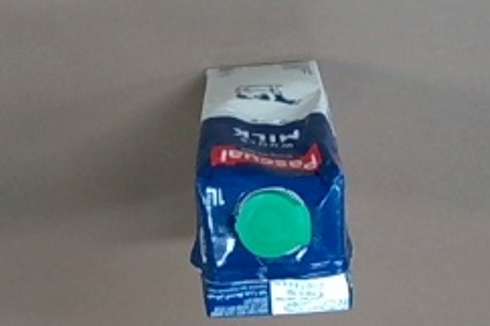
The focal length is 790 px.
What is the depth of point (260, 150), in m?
0.41
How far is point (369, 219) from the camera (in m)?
0.58
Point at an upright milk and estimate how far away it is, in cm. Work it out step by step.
Position in the image: (272, 219)
Endpoints: (196, 195), (346, 184)
Size in the image = √((346 - 196)² + (195 - 184)²) = 150 px
True size ≈ 7.1 cm
Distance = focal length · true size / size in the image = 790 · 7.1 / 150 = 37.4 cm
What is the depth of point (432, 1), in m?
0.52
